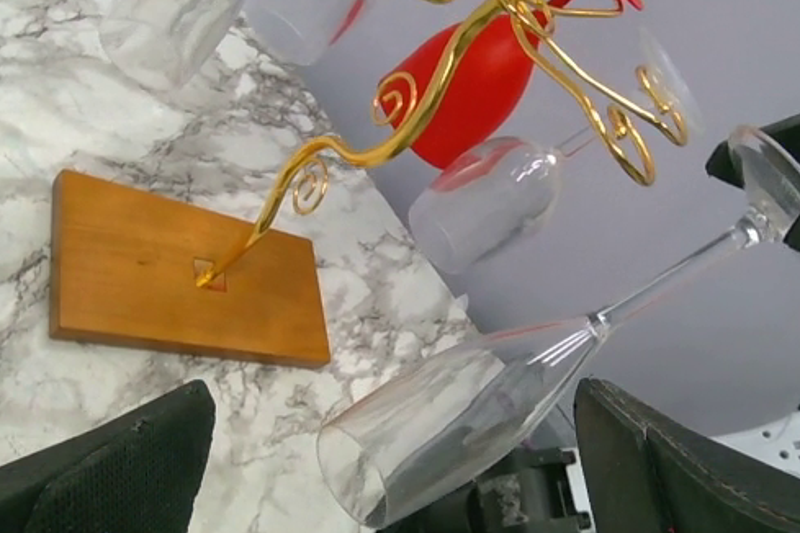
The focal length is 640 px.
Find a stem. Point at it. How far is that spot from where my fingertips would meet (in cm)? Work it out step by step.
Where the fingertips would meet: at (393, 394), depth ≈ 14.9 cm
Stem: at (743, 236), depth ≈ 23.2 cm
Forward = object depth - fingertip depth = 23.2 - 14.9 = 8.3 cm
Right of the fingertips ≈ 12.3 cm
Down from the fingertips ≈ -4.7 cm
Total distance = √(forward² + right² + down²) = √(8.3² + 12.3² + (-4.7)²) = 15.6 cm
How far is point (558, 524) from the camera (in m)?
0.451
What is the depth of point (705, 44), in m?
0.577
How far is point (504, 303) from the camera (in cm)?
78.8
